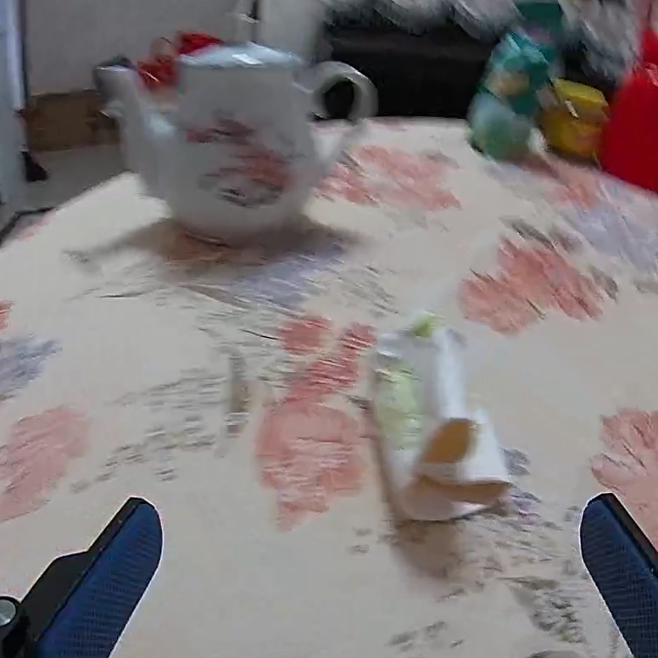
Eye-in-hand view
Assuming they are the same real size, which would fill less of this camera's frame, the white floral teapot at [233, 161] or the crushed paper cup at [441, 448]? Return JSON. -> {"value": "the white floral teapot"}
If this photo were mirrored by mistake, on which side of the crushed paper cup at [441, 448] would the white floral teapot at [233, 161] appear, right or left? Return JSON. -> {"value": "right"}
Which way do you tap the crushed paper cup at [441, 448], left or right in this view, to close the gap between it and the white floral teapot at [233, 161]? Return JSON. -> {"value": "left"}
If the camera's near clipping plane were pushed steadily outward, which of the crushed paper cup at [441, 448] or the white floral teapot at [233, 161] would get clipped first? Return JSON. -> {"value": "the crushed paper cup"}
